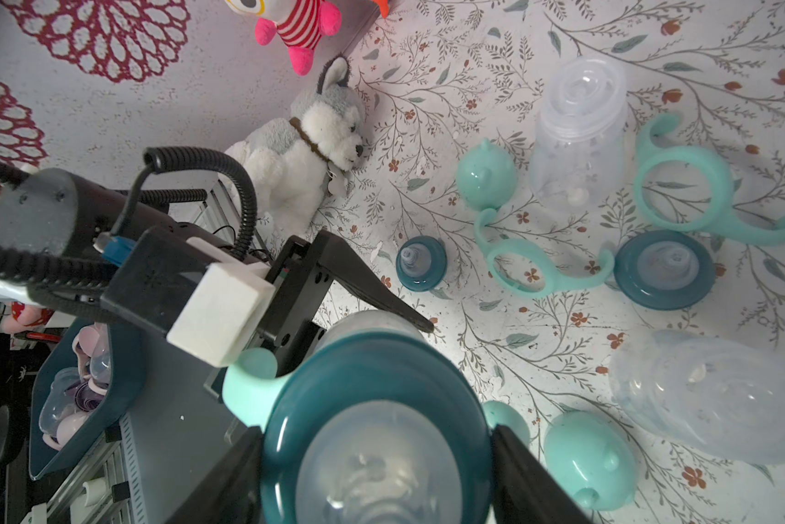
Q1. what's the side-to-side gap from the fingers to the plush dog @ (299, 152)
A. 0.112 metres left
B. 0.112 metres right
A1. A

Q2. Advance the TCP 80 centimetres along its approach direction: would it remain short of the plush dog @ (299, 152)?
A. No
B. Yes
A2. A

